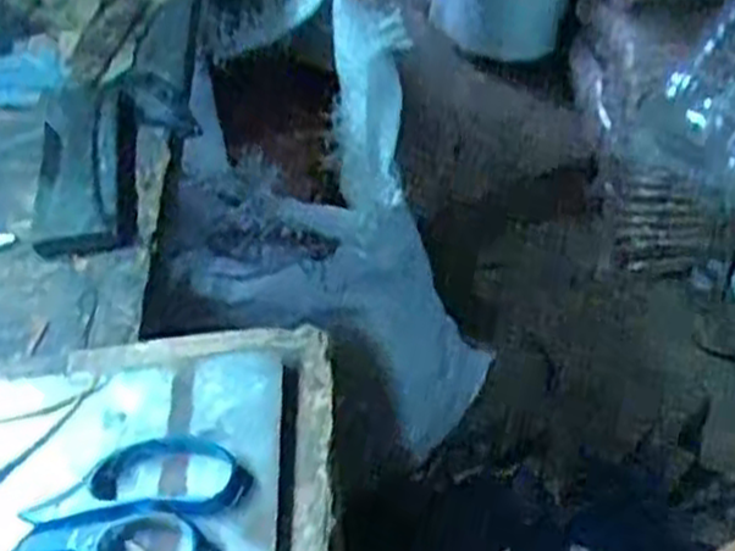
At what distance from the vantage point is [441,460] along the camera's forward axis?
135.6 cm

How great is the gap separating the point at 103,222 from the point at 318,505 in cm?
25.7

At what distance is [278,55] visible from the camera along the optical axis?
3.209 ft

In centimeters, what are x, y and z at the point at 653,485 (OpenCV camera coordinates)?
(42.5, 31.3, 141.6)

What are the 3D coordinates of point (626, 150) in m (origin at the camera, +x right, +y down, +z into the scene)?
(0.430, -0.208, 1.578)

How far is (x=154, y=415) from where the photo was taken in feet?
1.437

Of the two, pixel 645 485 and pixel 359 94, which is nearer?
pixel 359 94

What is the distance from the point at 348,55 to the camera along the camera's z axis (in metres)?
0.988

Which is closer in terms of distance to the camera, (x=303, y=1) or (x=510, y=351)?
(x=303, y=1)

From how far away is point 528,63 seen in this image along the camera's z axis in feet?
6.565

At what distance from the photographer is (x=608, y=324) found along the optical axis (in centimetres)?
156.8

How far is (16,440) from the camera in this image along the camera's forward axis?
0.443m

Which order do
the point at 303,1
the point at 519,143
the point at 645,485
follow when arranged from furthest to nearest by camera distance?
the point at 519,143 → the point at 645,485 → the point at 303,1

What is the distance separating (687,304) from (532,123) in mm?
641

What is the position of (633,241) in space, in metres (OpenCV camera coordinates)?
(0.444, -0.056, 1.592)

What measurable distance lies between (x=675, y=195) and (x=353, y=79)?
763 mm

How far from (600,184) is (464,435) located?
508 millimetres

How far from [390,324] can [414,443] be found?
24.5cm

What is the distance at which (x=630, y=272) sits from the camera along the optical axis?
1.588 meters

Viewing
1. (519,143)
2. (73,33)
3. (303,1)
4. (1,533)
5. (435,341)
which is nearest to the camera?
(1,533)

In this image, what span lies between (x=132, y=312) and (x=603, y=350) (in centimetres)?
112.4

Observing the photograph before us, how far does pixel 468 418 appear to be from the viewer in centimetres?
141.6

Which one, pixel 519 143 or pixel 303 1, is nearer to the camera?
pixel 303 1
